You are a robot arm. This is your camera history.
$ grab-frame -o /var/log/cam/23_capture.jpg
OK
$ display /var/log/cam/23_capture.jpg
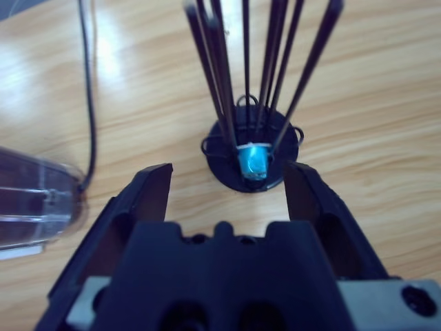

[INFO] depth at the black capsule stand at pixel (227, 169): 24.1 centimetres
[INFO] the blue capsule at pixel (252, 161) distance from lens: 17.6 centimetres
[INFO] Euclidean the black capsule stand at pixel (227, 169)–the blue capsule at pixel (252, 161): 6.9 centimetres
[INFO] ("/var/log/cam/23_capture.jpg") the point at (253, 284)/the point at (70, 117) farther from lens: the point at (70, 117)
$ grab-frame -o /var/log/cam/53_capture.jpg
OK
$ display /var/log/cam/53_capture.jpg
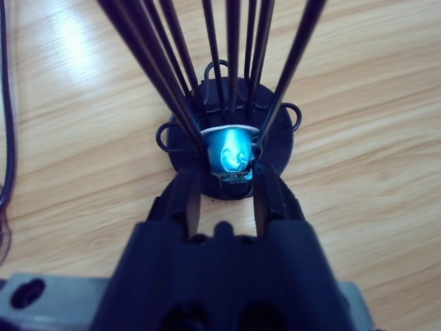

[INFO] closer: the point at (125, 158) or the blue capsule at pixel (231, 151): the blue capsule at pixel (231, 151)
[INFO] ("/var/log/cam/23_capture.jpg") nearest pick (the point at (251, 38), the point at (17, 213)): the point at (17, 213)
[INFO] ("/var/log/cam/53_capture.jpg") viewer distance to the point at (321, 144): 18.1 centimetres
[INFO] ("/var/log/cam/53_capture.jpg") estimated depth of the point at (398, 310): 16.0 centimetres
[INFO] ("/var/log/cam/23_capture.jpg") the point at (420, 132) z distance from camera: 23.6 centimetres
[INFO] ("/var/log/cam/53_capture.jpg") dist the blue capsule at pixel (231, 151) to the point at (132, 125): 13.1 centimetres
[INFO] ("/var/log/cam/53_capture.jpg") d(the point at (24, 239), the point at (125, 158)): 11.7 centimetres
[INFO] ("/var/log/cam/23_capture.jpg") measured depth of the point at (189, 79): 28.0 centimetres
